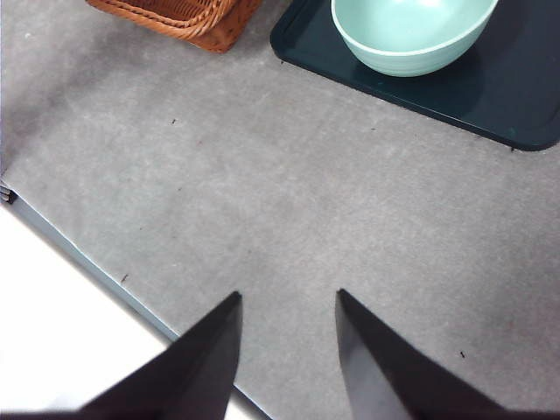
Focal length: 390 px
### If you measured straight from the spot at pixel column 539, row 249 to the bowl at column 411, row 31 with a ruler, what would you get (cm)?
Approx. 20.6 centimetres.

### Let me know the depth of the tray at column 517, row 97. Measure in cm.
Approx. 29.6 centimetres.

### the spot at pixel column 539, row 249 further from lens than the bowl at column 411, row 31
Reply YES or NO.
NO.

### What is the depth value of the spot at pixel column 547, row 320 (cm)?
Approx. 24.6 centimetres.

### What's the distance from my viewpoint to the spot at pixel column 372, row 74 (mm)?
Approx. 341 millimetres.

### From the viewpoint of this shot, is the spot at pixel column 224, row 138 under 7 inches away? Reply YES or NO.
NO.

